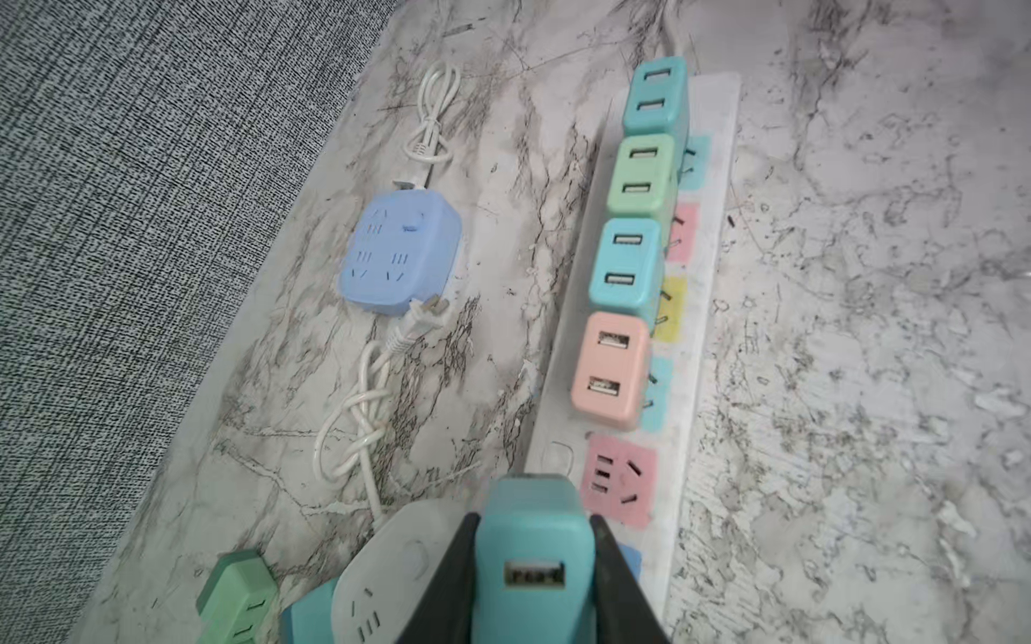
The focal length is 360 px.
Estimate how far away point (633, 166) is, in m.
0.164
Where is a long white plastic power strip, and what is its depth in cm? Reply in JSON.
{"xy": [564, 430], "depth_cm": 18.3}
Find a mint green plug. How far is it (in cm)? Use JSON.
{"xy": [238, 595], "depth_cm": 24.6}
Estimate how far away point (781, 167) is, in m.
0.210
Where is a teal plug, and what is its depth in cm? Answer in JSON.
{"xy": [624, 287], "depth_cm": 14.9}
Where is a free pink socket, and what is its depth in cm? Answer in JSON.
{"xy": [610, 379], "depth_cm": 13.9}
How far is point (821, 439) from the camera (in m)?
0.167
